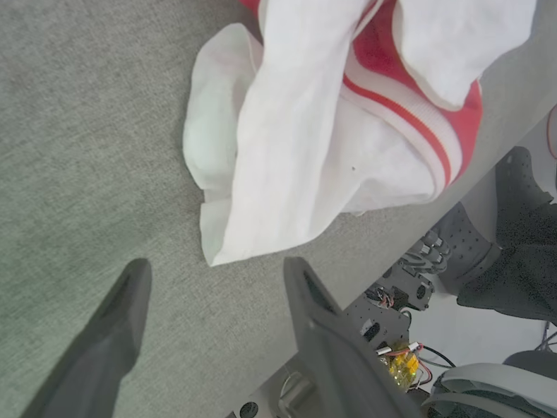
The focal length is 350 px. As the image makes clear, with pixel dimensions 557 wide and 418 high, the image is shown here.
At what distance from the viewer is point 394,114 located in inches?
5.37

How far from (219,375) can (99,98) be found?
13.5 centimetres

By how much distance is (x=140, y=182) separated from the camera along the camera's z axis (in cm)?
11.5

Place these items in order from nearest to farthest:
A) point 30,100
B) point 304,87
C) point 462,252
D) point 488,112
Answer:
point 30,100 → point 304,87 → point 488,112 → point 462,252

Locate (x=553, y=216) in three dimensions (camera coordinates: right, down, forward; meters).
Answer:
(0.655, 0.018, 0.918)

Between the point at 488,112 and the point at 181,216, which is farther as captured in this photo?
the point at 488,112

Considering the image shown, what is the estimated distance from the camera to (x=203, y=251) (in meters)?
0.13

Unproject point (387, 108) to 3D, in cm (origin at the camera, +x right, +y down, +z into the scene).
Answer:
(4.0, -3.8, 13.7)

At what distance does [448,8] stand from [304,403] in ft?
1.30

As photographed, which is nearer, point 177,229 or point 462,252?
point 177,229

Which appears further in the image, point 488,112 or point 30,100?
point 488,112

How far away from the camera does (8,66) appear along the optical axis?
3.35 inches

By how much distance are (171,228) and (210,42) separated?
0.226 ft

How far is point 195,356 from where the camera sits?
0.493ft

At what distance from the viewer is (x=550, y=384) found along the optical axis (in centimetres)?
26.9

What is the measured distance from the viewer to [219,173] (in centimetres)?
12.2

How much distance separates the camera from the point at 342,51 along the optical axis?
4.87 inches

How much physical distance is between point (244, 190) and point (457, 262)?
32.57 inches

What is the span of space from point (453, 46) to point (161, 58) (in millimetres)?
99

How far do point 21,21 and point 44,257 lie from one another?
0.07 m

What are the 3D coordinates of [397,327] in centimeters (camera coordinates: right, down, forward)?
(19.4, 19.7, 60.9)

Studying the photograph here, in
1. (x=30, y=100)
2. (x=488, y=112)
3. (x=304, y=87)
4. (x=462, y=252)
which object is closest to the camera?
(x=30, y=100)

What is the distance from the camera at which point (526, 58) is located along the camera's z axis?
28.5cm
